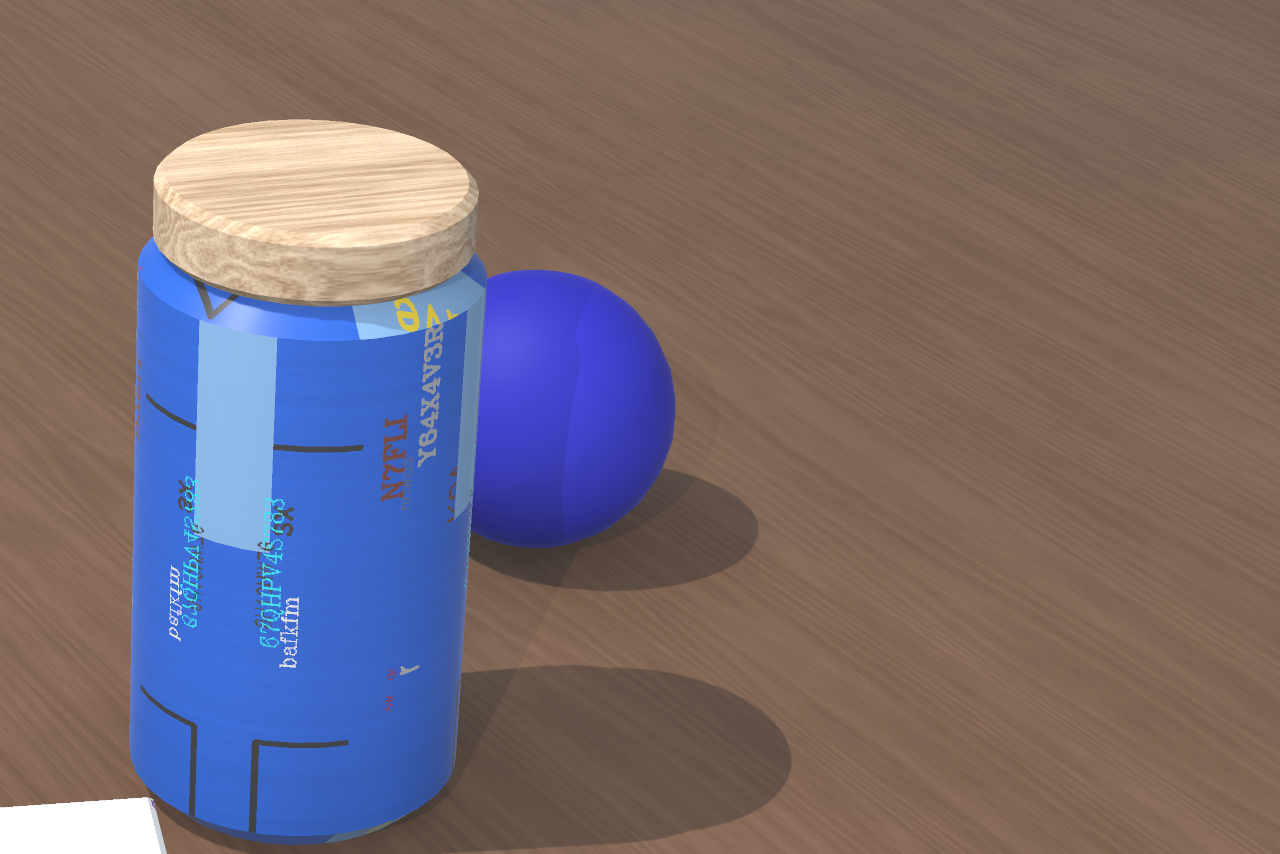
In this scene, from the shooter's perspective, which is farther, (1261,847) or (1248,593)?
(1248,593)

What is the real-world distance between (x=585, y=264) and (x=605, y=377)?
0.20m

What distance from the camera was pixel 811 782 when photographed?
29.20 inches

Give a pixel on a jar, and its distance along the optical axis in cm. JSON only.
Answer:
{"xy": [303, 477], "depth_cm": 66.0}

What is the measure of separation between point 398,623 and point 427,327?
0.06 m

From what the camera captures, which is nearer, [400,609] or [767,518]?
[400,609]

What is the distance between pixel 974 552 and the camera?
33.29 inches

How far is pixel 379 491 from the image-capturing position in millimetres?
666

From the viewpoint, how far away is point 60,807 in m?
0.39

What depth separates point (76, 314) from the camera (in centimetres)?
93.0

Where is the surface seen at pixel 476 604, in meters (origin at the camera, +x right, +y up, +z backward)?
(-0.038, -0.042, -0.801)

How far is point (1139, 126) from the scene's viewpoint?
3.709ft

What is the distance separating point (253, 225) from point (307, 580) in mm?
73

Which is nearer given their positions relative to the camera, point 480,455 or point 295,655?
point 295,655

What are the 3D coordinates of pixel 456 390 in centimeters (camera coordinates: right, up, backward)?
(-3.6, 0.7, -67.2)

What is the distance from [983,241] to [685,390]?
0.497 feet

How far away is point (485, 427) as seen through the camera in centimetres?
79.1

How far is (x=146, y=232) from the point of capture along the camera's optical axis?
984mm
